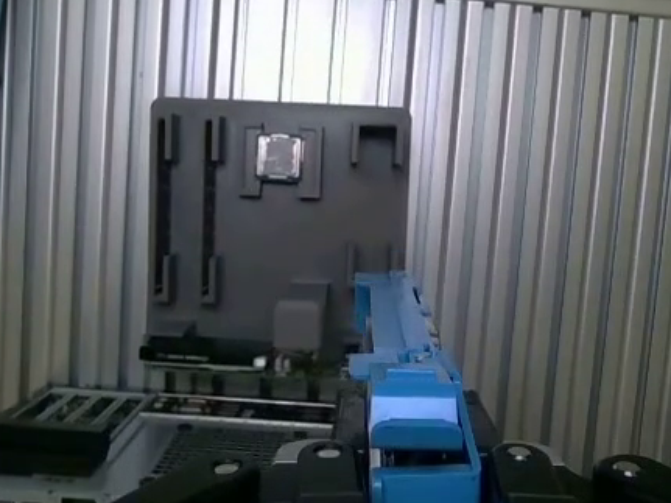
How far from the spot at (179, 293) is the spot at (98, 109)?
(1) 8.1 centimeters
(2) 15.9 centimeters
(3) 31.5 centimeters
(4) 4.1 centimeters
(2) 15.9 centimeters
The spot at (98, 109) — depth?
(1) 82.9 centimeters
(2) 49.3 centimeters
(2) 49.3 centimeters
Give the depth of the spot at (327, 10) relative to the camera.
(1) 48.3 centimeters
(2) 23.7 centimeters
(1) 48.3 centimeters
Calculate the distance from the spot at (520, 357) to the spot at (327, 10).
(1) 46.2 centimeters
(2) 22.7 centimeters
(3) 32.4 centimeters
(3) 32.4 centimeters
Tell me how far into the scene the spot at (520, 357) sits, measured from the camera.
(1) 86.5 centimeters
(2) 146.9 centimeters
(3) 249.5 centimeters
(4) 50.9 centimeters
(4) 50.9 centimeters
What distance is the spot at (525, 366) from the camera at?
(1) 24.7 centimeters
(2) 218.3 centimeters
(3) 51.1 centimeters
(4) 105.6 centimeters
(3) 51.1 centimeters
